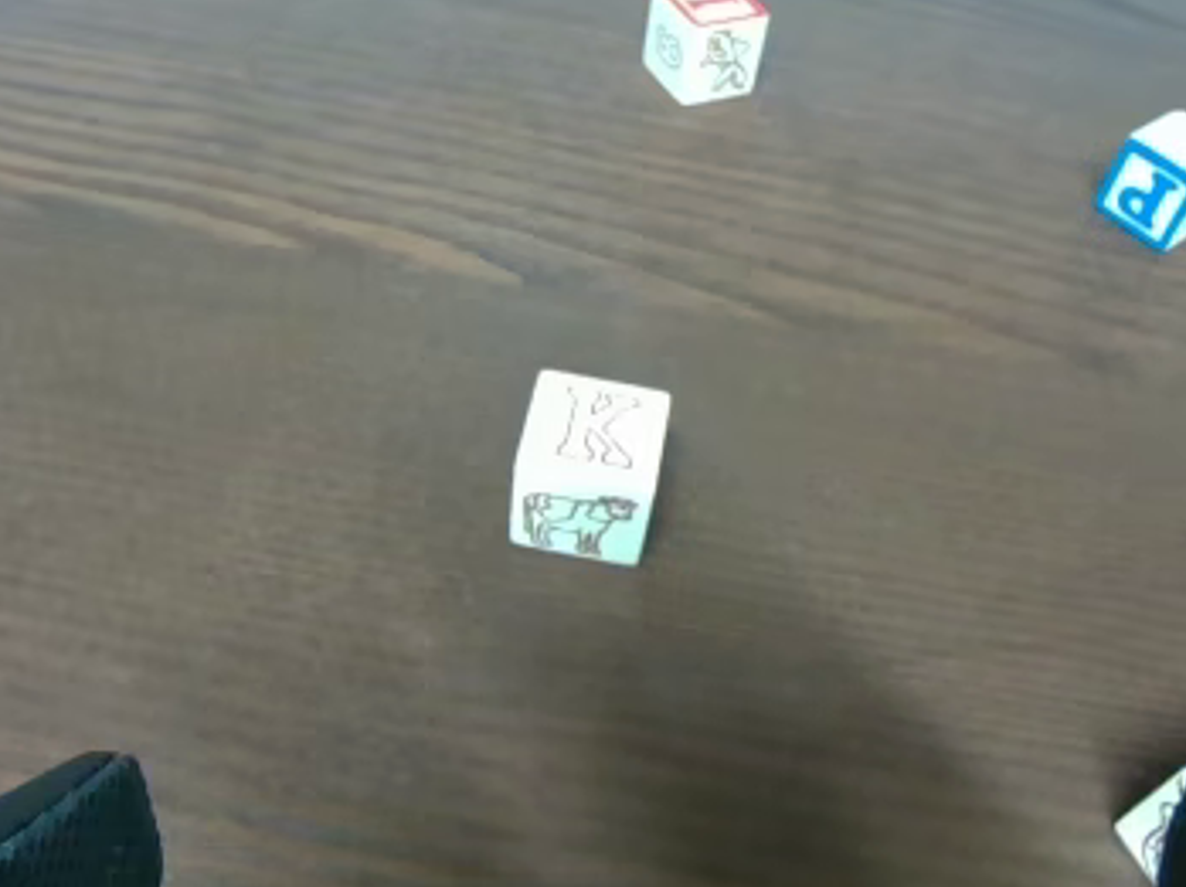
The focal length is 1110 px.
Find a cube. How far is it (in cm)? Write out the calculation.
Position in the image: (705, 32)
Edge pixels: (647, 39), (762, 39)
Apparent size = 762 − 647 = 115 px
Actual size ≈ 3.9 cm
Distance = focal length × actual size / apparent size = 1110 × 3.9 / 115 = 37.6 cm
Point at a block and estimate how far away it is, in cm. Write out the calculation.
Position in the image: (593, 429)
Edge pixels: (571, 552), (603, 382)
Apparent size = √((603 − 571)² + (552 − 382)²) = 173 px
Actual size ≈ 3.9 cm
Distance = focal length × actual size / apparent size = 1110 × 3.9 / 173 = 25.0 cm
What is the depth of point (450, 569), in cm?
24.8
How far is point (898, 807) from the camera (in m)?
0.227
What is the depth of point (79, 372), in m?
0.268
